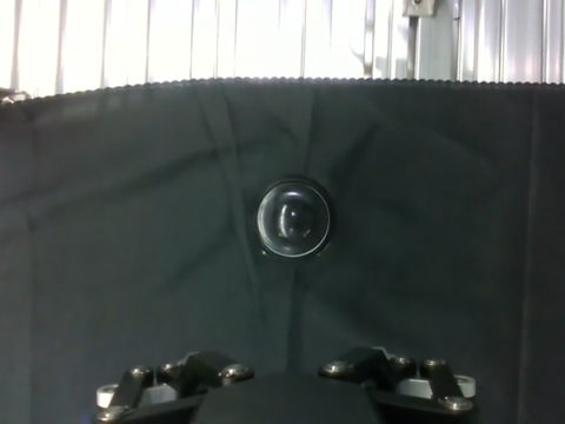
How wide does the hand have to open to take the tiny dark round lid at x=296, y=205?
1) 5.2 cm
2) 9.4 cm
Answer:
1)
